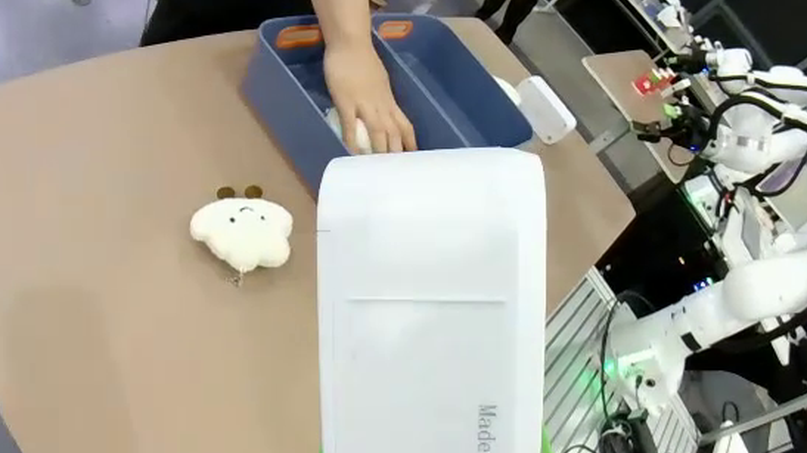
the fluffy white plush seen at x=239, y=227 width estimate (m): 0.09
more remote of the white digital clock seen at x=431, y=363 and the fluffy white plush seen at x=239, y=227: fluffy white plush
